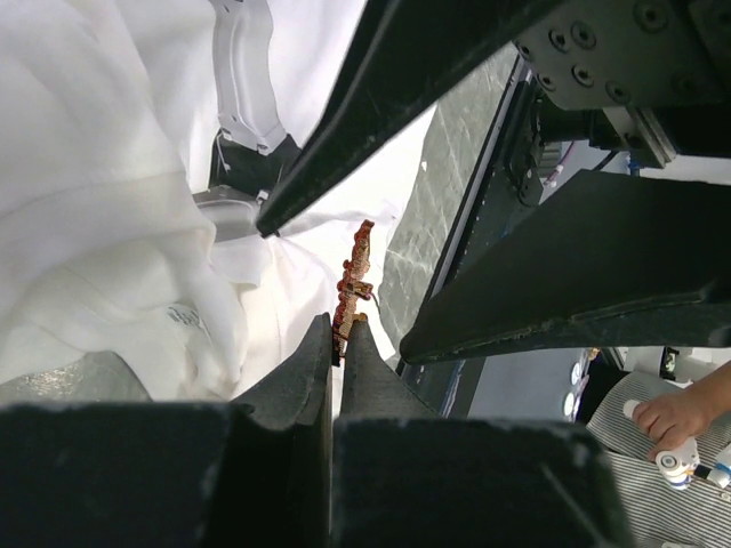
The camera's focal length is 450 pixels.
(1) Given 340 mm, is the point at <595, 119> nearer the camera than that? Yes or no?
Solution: no
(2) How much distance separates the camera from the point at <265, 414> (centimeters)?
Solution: 7.3 cm
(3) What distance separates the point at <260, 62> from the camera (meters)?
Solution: 0.264 m
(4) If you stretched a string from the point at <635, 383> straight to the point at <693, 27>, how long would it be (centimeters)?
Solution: 105.9 cm
